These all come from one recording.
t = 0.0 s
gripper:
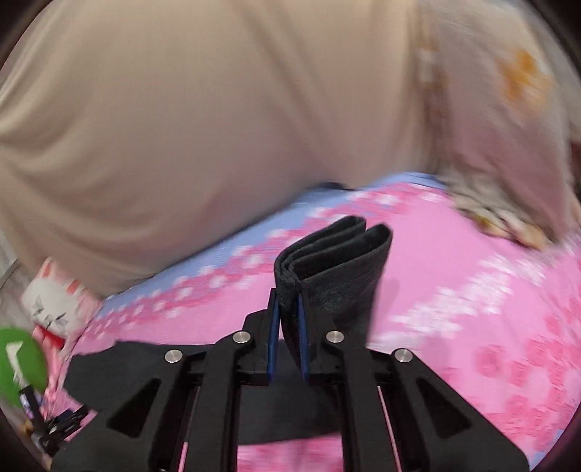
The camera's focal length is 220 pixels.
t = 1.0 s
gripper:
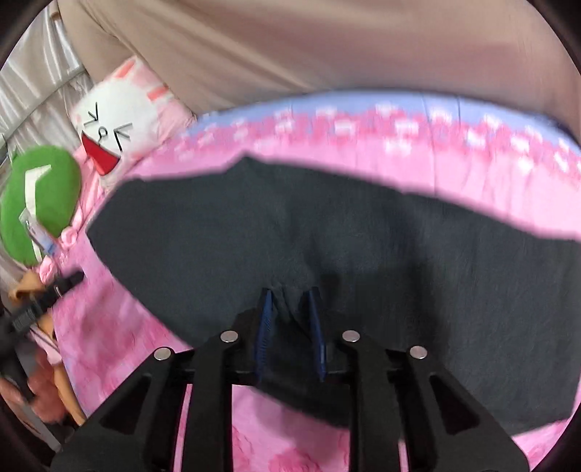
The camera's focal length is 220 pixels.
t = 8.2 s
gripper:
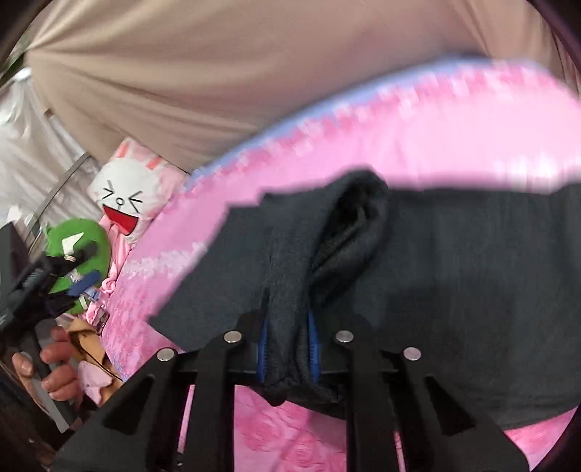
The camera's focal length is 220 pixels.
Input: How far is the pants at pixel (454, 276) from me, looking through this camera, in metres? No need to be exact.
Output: About 0.11 metres.
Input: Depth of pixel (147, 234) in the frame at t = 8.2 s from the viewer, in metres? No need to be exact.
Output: About 0.66 metres.
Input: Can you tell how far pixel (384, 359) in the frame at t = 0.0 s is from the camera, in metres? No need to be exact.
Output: About 0.07 metres.
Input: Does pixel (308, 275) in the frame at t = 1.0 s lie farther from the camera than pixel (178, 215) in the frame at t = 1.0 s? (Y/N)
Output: N.
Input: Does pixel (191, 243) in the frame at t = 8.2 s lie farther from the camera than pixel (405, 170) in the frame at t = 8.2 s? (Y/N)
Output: Y.
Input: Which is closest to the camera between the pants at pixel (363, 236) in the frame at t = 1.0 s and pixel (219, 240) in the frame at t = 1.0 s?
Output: The pants at pixel (363, 236) in the frame at t = 1.0 s.
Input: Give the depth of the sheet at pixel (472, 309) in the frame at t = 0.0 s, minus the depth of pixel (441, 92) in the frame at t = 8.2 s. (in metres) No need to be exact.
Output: -0.06 metres.
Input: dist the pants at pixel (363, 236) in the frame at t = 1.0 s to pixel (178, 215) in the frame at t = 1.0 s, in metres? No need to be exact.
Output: About 0.21 metres.
